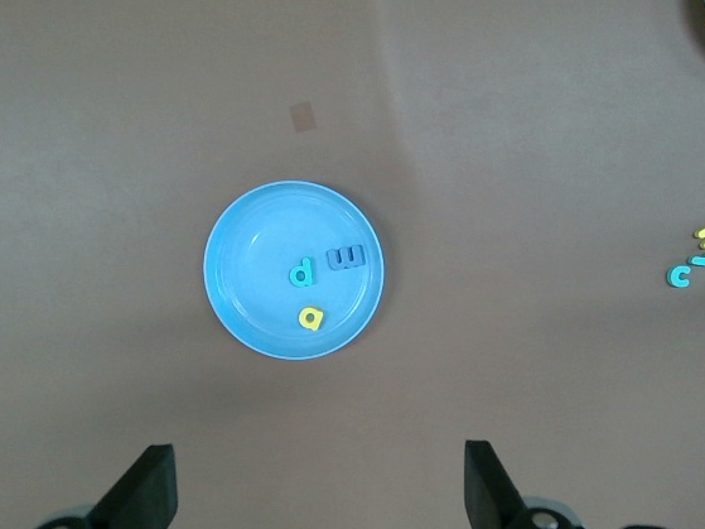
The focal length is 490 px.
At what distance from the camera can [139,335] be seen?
0.57m

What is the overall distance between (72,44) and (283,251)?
12.62 inches

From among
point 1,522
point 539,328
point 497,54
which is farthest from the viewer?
point 1,522

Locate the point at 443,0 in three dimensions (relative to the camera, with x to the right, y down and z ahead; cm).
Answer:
(9.6, -28.0, 51.7)

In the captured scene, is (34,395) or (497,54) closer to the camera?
(497,54)

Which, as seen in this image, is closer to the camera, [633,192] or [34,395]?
[633,192]

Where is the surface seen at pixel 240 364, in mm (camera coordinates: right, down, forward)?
(-132, 117, 573)

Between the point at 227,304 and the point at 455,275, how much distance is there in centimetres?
25.9

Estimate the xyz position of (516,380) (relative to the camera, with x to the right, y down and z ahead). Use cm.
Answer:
(19.2, 13.6, 56.9)

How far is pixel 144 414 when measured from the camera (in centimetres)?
58.3

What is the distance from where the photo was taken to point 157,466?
13.5 cm

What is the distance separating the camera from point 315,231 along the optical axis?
0.55m

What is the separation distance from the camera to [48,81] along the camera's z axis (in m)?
0.54

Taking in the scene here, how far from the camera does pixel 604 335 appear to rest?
560 millimetres

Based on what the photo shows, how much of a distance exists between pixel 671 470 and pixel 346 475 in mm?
391

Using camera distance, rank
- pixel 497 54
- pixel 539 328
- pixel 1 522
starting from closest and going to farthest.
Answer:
1. pixel 497 54
2. pixel 539 328
3. pixel 1 522

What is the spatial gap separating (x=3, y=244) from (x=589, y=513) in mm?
766

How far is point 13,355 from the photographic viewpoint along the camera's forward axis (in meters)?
0.58

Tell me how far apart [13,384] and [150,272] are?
0.729 feet

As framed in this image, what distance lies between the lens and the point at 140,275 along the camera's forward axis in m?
0.56

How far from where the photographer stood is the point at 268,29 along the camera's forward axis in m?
0.52

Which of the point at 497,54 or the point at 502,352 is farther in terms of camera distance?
the point at 502,352

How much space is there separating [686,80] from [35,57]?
708 mm
